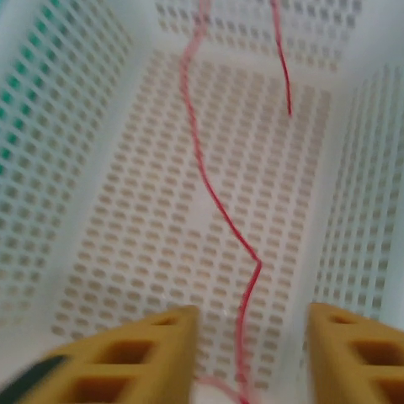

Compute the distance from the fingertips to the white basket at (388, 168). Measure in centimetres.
Around 15.2 cm to the white basket at (388, 168).

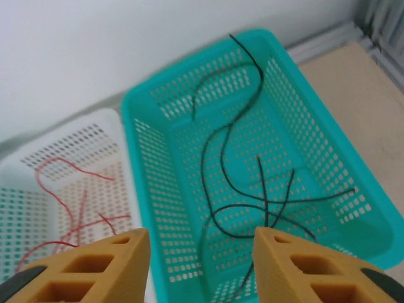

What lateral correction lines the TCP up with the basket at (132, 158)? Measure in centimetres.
Estimate: 10.1 cm to the left.

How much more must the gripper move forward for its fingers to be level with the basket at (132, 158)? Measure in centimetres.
24.4 cm in the pointing direction.

